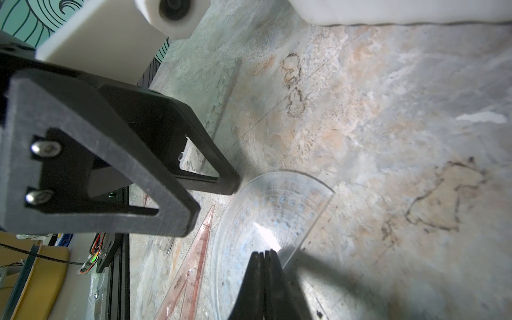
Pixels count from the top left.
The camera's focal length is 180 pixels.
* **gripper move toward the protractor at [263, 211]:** Right 0.1 cm; up 1.1 cm; forward 2.3 cm.
